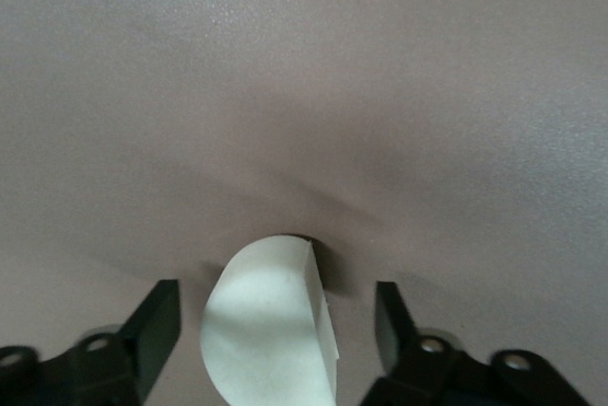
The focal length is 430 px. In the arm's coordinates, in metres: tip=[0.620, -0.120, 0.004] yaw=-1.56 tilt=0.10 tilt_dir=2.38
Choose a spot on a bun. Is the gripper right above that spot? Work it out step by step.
Bun: pixel (261, 335)
Going straight down, the gripper lands at: (276, 313)
Error right in the image ≈ -0.001 m
Error up in the image ≈ 0.008 m (measured parallel to the ground, though from here the point appears below the landing spot)
Image right, in the arm's axes = (cos(yaw), sin(yaw)) = (cos(-1.56), sin(-1.56)) = (0.011, -1.000)
Image up, in the arm's axes = (-sin(yaw), cos(yaw)) = (1.000, 0.011)
Move = error right * image right + error up * image up = -0.001 * (0.011, -1.000) + 0.008 * (1.000, 0.011) = (0.008, 0.001) m
New position = tip + move = (0.620, -0.120) + (0.008, 0.001) = (0.628, -0.119) m
Distance to move = sqrt(0.008^2 + 0.001^2) = 0.008 m
Lined up (within 0.02 m)? 0.008 < 0.02, so yes
